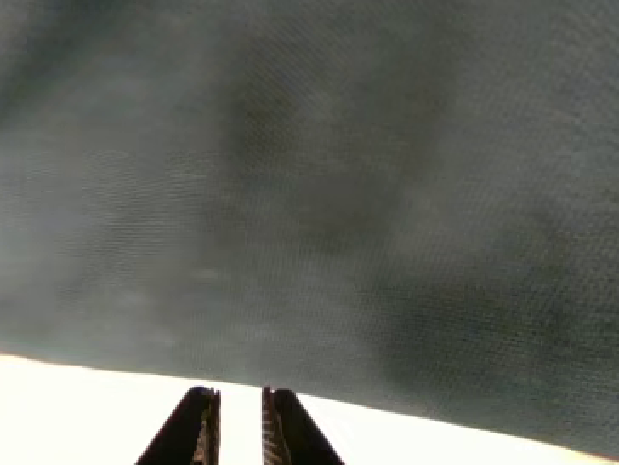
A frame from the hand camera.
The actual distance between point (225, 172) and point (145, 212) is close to 2.8 cm.
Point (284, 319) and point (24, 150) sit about 7.9 cm from each other.
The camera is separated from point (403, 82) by 8.8 cm.
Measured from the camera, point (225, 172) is 11.2 cm away.
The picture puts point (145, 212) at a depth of 12.7 cm.
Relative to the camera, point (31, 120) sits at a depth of 12.6 cm.
